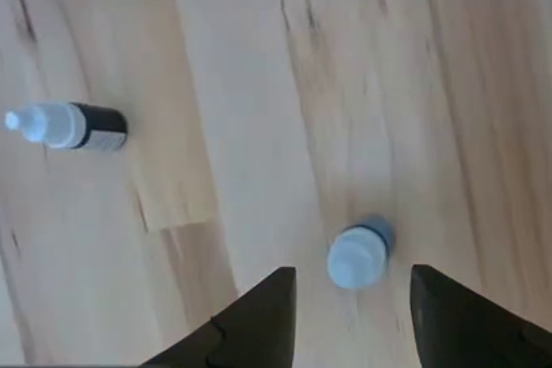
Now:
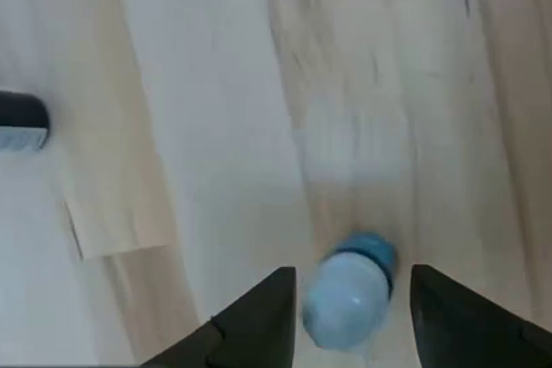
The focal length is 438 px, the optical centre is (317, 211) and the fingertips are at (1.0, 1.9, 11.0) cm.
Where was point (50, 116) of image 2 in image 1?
[127, 124]
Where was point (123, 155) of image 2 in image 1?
[181, 153]
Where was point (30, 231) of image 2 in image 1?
[107, 210]
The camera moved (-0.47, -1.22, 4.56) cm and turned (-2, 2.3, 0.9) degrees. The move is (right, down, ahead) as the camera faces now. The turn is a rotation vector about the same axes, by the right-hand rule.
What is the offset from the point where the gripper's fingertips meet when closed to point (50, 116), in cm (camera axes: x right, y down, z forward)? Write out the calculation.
In image 1: (127, 124)
Lens distortion: small
With the camera's turn undone = (127, 124) rotated by (2, -2.3, -0.9) degrees = (103, 109)
Disparity in x = 103 - 50 = 53 px
Pixels from centre = 103 - 317 = -214 px
Depth = (focal length × move right - pixels from centre × move ahead) / disparity = (438 × (-0.47) - (-214) × 4.56) / 53 = (-205.86 - (-975.84)) / 53 = 769.98 / 53 = 14.5 cm
Right of the camera = (x - centre x) × depth / focal length = (50 - 317) × 14.5 / 438 = -8.8 cm
Down from the camera = (y - centre y) × depth / focal length = (116 - 211) × 14.5 / 438 = -3.1 cm
Offset = (right, down, depth) - fingertips = (-8.8, -3.1, 14.5) - (1.0, 1.9, 11.0) = (-9.8, -5.0, 3.5) cm
Is that point where the fingertips would close? no
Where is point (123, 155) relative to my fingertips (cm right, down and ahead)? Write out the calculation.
In image 1: (181, 153)
Lens distortion: small
With the camera's turn undone = (181, 153) rotated by (2, -2.3, -0.9) degrees = (160, 139)
Disparity in x = 160 - 123 = 37 px
Pixels from centre = 160 - 317 = -157 px
Depth = (focal length × move right - pixels from centre × move ahead) / disparity = (438 × (-0.47) - (-157) × 4.56) / 37 = (-205.86 - (-715.92)) / 37 = 510.06 / 37 = 13.8 cm
Right of the camera = (x - centre x) × depth / focal length = (123 - 317) × 13.8 / 438 = -6.1 cm
Down from the camera = (y - centre y) × depth / focal length = (155 - 211) × 13.8 / 438 = -1.8 cm
Offset = (right, down, depth) - fingertips = (-6.1, -1.8, 13.8) - (1.0, 1.9, 11.0) = (-7.1, -3.7, 2.8) cm
Is that point where the fingertips would close? no
